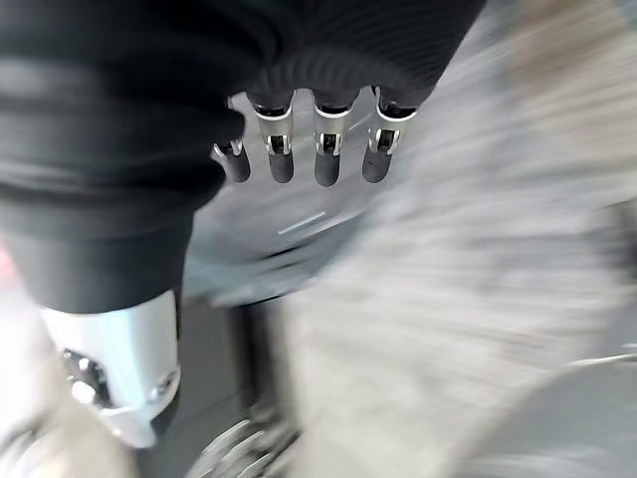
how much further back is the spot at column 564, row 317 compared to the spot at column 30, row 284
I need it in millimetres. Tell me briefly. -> Something like 450 millimetres.
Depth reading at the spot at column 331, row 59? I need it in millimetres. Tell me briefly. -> Looks like 65 millimetres.
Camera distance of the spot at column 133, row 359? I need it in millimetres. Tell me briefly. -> Around 95 millimetres.
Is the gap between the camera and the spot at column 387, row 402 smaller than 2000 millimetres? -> yes
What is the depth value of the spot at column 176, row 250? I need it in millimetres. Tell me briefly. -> Its depth is about 82 millimetres.
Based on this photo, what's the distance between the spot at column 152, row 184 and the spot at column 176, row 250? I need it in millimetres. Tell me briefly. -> Around 22 millimetres, point to point.
